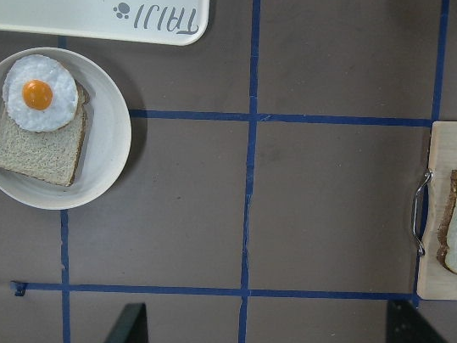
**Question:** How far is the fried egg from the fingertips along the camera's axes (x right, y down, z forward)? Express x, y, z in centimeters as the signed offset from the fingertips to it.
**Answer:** (-24.5, -15.2, 31.1)

